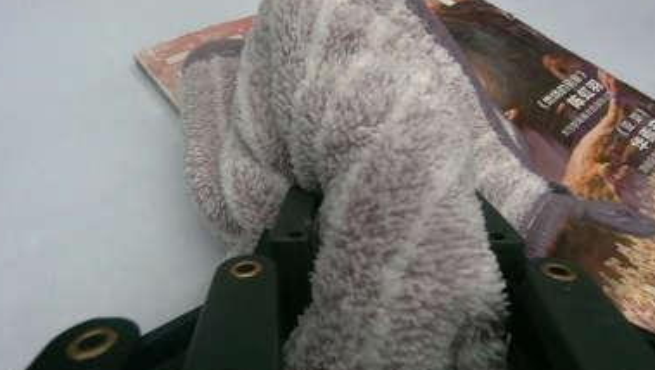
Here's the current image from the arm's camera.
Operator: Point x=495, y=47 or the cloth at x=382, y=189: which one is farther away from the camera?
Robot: The farther one is point x=495, y=47.
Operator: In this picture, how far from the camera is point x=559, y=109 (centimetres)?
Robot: Depth: 17.6 centimetres.
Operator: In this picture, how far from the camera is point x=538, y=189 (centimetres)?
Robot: Estimated at 9.9 centimetres.
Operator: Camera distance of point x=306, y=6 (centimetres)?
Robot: Point x=306, y=6 sits about 8.6 centimetres away.
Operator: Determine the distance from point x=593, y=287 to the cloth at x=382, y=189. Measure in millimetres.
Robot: 40 millimetres or so.
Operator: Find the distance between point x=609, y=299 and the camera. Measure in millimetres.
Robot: 60 millimetres.
